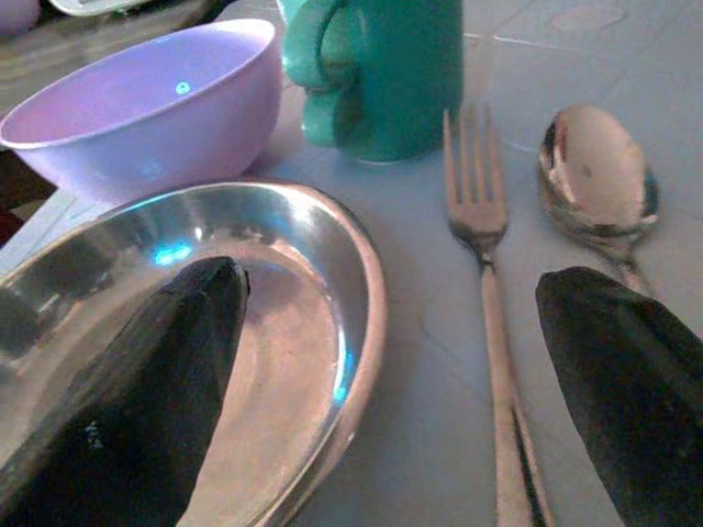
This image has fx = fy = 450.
What's the 3D distance the spoon seen at <599, 177> to point <342, 126>?
A: 0.053 meters B: 0.209 meters C: 0.105 meters
Answer:
C
When you look at this photo, can you tell me which of the two, point <317, 204> or point <342, 126>, is positioned farther away from the camera that took it?
A: point <317, 204> B: point <342, 126>
Answer:
B
From where the camera stands, is the spoon seen at <599, 177> or point <492, 46> closer?
A: point <492, 46> B: the spoon seen at <599, 177>
Answer:
B
Looking at this photo, what's the depth of point <674, 467>?
A: 0.060 meters B: 0.127 meters
Answer:
A
How far is point <393, 40> from me, looking through this camera?
A: 0.083 meters B: 0.040 meters C: 0.019 meters D: 0.173 meters
Answer:
D
0.3 meters — is point <386, 464> closer than that to the camera?
A: Yes B: No
Answer:
A
For this image, determine the depth of point <292, 47>.
A: 0.176 meters B: 0.017 meters C: 0.081 meters D: 0.037 meters
Answer:
A
